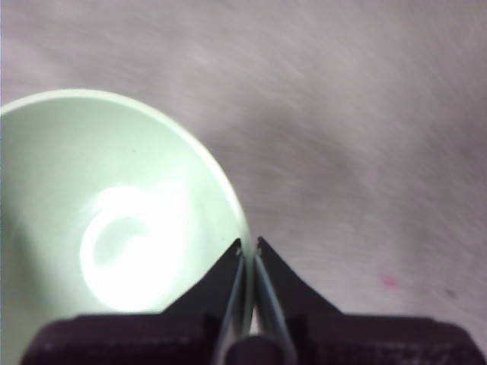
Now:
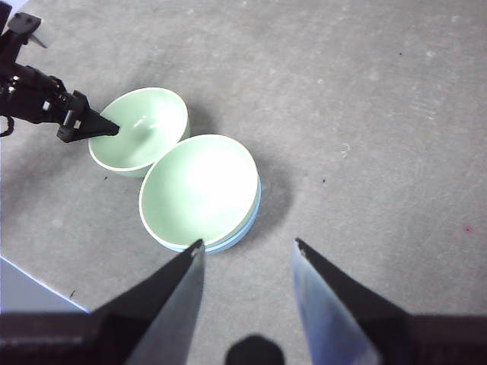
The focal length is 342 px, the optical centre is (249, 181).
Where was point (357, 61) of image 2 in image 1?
[179, 37]
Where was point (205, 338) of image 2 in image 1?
out of view
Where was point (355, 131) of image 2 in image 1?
hidden
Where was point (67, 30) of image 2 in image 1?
out of view
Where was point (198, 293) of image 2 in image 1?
on the gripper
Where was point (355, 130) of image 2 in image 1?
hidden
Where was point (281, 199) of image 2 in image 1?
hidden
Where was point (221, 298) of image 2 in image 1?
out of view
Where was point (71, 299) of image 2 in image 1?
out of view
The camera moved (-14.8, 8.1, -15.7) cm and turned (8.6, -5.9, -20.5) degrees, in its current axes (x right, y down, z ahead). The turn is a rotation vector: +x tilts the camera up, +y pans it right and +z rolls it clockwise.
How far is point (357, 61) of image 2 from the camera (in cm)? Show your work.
In image 1: (179, 37)
Lens distortion: small
Corrected for the turn = (179, 37) rotated by (-8.6, 5.9, 20.5) degrees = (260, 86)
Disparity in x = 260 - 357 = -97 px
Pixels from centre = 260 - 249 = 11 px
Depth = (focal length · move right - pixels from centre · move ahead) / disparity = (342 · (-14.8) - 11 · (-15.7)) / (-97) = (-5061.6 - (-172.7)) / (-97) = -4888.9 / (-97) = 50.4 cm
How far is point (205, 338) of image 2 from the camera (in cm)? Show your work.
In image 1: out of view, so can't triangulate
Estimated depth ≈ 36.1 cm
